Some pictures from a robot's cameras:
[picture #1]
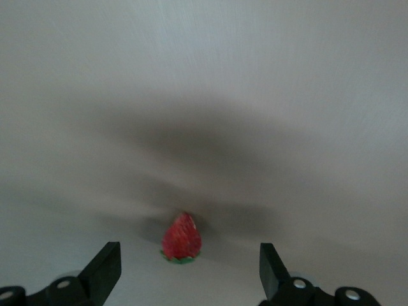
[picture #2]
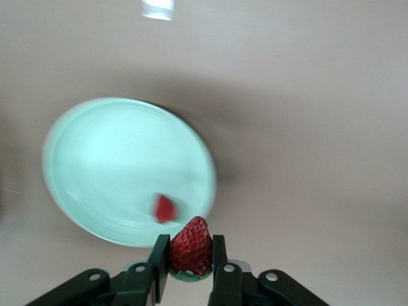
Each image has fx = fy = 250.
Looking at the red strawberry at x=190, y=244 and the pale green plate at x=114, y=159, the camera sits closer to the red strawberry.
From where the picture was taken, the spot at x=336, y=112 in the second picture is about 28.1 cm away.
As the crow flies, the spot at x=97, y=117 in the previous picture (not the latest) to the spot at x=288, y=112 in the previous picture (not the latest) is 13.5 cm.
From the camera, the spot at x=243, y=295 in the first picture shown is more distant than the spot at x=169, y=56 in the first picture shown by 6.5 cm.
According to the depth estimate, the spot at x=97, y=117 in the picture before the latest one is 17.2 cm from the camera.
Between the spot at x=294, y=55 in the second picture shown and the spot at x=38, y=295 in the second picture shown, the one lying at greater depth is the spot at x=38, y=295 in the second picture shown.
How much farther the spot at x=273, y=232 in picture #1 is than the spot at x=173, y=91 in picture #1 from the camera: 3.9 cm.
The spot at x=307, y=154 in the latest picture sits 30.2 cm from the camera.
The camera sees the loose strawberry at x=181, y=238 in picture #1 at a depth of 18.3 cm.
